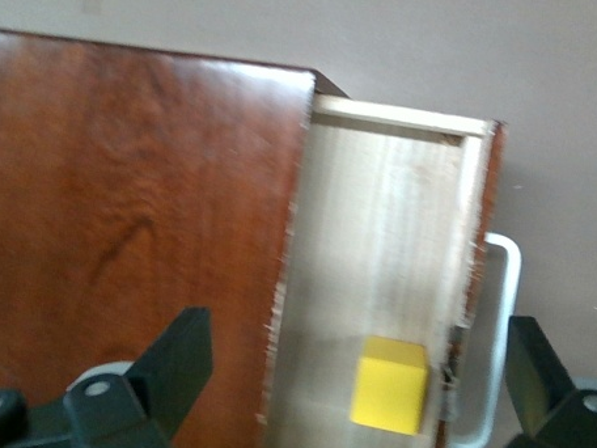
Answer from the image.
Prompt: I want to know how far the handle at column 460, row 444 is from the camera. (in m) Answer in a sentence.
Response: The camera is separated from the handle at column 460, row 444 by 0.526 m.

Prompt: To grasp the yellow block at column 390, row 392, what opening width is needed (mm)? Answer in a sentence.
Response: Side to side, the width of the yellow block at column 390, row 392 is about 46 mm.

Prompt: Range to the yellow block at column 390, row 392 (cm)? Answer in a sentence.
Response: The z-distance from the camera to the yellow block at column 390, row 392 is 33.8 cm.

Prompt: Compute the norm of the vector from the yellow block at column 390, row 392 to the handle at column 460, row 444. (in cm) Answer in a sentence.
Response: The vector from the yellow block at column 390, row 392 to the handle at column 460, row 444 has a length of 25.0 cm.

